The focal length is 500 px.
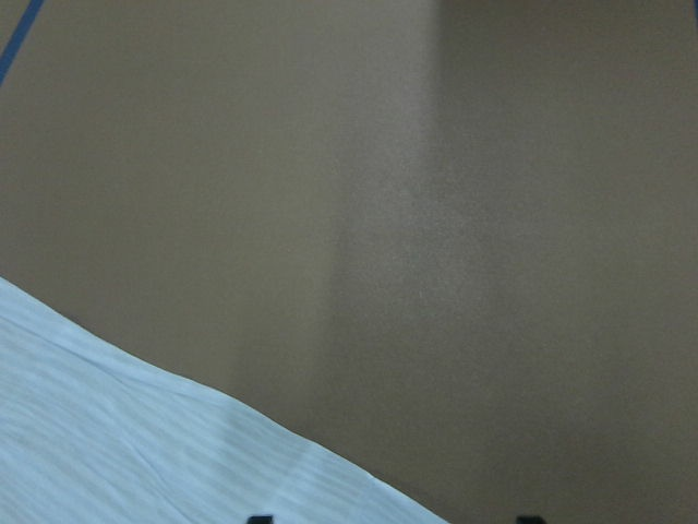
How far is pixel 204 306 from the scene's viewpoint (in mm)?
230

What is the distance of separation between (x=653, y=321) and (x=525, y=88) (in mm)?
131

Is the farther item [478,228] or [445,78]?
[445,78]

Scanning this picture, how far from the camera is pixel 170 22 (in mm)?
305

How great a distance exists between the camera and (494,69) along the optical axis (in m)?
0.270

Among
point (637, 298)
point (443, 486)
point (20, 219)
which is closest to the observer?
point (443, 486)

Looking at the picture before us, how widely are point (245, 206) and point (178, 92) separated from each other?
0.088 m

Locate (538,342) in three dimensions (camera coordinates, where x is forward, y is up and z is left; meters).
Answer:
(0.211, -0.034, -0.078)

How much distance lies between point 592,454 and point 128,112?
280 millimetres

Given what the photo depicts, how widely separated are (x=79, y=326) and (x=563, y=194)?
0.762 ft

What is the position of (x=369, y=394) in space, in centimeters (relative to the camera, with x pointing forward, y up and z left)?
(20.8, -5.5, -0.8)

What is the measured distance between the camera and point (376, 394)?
20.8 centimetres

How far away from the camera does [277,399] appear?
21.0 centimetres

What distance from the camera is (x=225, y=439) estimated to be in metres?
0.205

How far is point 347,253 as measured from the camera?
0.234 metres

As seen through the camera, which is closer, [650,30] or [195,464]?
[195,464]

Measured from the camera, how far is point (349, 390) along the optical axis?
20.9cm

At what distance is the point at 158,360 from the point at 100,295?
0.150 ft

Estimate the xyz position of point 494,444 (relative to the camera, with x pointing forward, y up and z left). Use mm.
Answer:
(197, -72, -56)

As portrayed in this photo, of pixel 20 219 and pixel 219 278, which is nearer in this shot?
pixel 219 278

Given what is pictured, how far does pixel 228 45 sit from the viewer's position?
293mm

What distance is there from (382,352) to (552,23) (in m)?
0.207

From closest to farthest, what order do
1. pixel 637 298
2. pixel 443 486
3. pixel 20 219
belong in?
pixel 443 486, pixel 637 298, pixel 20 219
